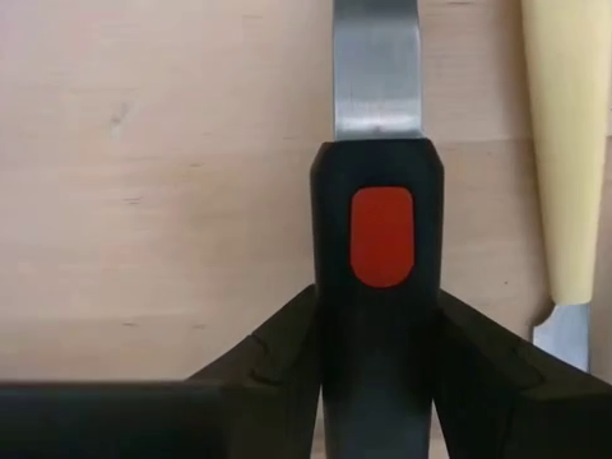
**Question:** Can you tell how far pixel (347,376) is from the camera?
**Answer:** 8.8 cm

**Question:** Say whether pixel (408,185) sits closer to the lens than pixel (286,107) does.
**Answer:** yes

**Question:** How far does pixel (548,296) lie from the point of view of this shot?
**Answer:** 11.8 cm

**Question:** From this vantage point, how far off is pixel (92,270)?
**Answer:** 12.5 cm

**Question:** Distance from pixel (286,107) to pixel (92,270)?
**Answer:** 7.3 cm

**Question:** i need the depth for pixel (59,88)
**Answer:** 11.3 cm

